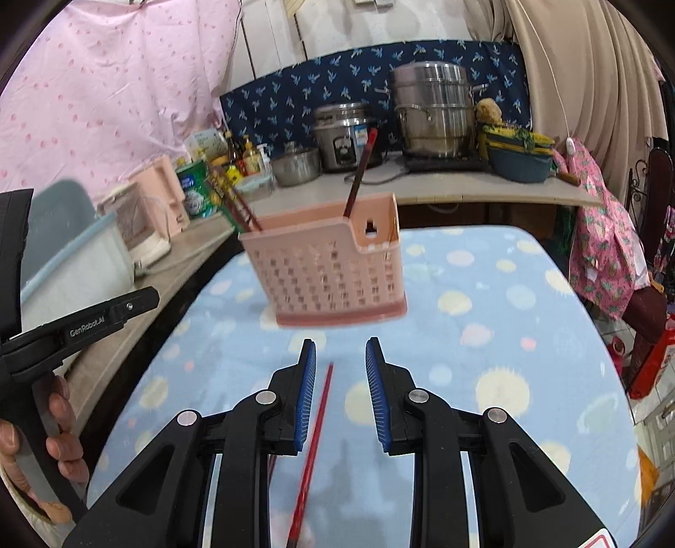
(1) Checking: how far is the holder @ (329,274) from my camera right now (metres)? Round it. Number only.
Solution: 0.30
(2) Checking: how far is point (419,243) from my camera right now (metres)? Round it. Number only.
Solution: 0.47
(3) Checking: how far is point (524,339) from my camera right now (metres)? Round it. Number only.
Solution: 0.25
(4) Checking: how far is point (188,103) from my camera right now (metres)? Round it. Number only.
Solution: 0.79
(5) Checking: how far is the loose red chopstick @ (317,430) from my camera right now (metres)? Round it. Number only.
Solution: 0.23
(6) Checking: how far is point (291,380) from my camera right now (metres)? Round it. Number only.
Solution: 0.09
